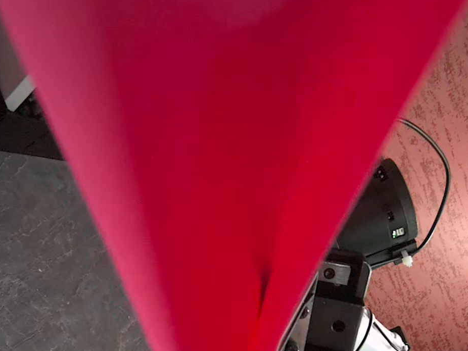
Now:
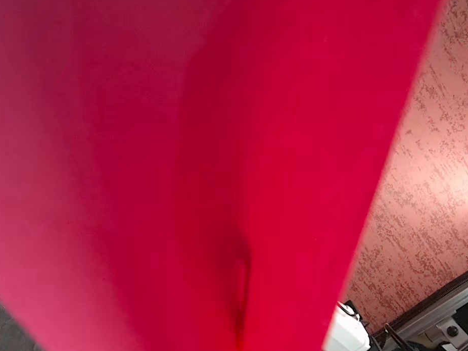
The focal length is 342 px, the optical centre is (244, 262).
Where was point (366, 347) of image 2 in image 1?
out of view
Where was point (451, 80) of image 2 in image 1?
out of view
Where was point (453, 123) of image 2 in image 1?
out of view
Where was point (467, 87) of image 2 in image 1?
out of view
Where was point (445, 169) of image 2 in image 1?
out of view
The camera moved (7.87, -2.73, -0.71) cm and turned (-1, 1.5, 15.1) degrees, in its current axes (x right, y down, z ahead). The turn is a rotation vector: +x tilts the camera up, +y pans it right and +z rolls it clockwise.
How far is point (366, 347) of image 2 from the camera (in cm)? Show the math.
In image 1: out of view, so can't triangulate
Estimated depth ≈ 46.7 cm
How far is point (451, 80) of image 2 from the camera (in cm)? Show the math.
In image 1: out of view, so can't triangulate
Estimated depth ≈ 64.3 cm
